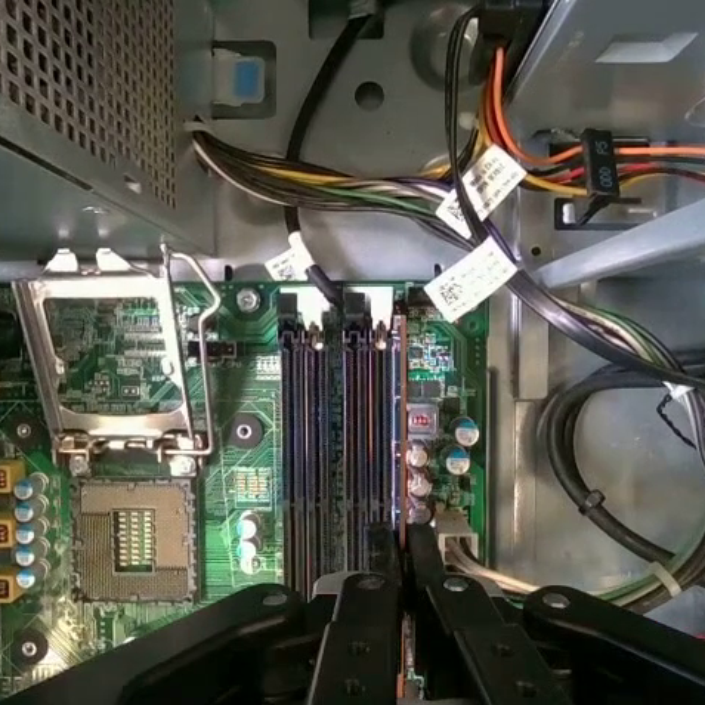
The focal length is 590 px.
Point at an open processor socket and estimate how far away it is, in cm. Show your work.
Location: (130, 534)
Edges: (74, 540), (194, 540)
Apparent size = 194 - 74 = 120 px
Real size ≈ 4.1 cm
Distance = focal length * real size / apparent size = 590 * 4.1 / 120 = 20.2 cm
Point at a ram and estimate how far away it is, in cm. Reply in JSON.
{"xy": [402, 429], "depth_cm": 18.6}
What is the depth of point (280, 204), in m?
0.201
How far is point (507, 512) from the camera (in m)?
0.206
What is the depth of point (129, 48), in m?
0.131
